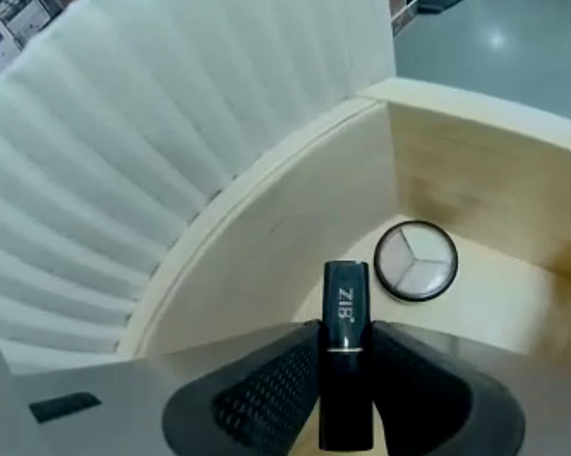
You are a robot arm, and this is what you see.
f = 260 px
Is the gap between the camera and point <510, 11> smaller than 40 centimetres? No.
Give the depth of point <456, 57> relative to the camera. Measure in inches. It's roughly 29 inches from the lens.
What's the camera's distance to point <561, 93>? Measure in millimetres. Point <561, 93> sits about 514 millimetres away.
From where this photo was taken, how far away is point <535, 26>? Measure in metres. Roughly 0.62 metres from the viewpoint.
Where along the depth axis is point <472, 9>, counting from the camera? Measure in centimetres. Maybe 79 centimetres.
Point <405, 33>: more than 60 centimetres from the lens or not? Yes.
